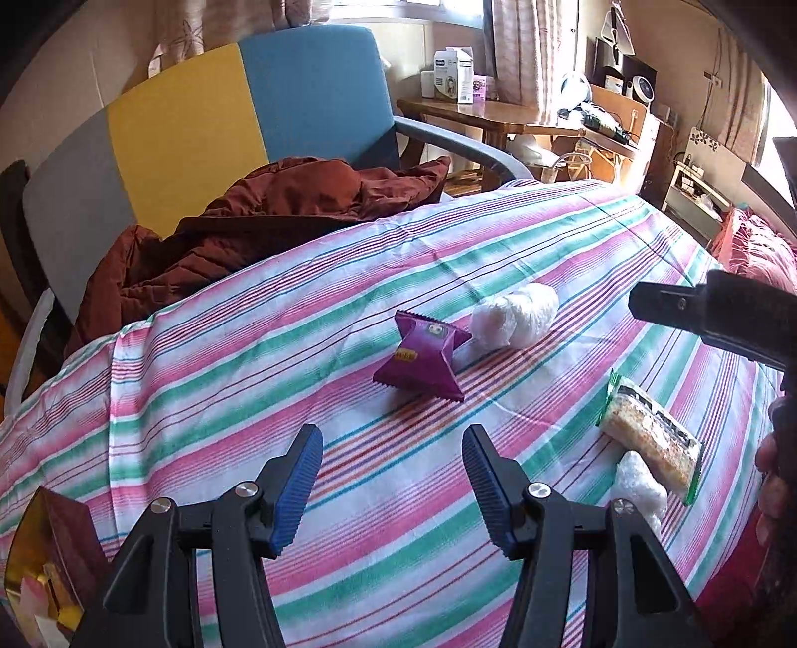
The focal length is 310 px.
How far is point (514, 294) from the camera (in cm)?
21.0
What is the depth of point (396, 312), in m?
0.229
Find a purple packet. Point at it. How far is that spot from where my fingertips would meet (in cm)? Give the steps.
Where the fingertips would meet: pixel (391, 428), depth: about 13.1 cm
Purple packet: pixel (419, 365), depth: about 18.8 cm
Forward = object depth - fingertip depth = 18.8 - 13.1 = 5.7 cm
Right of the fingertips: about 1.7 cm
Down from the fingertips: about -2.4 cm
Distance = sqrt(forward^2 + right^2 + down^2) = sqrt(5.7^2 + 1.7^2 + (-2.4)^2) = 6.4 cm
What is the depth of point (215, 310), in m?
0.262
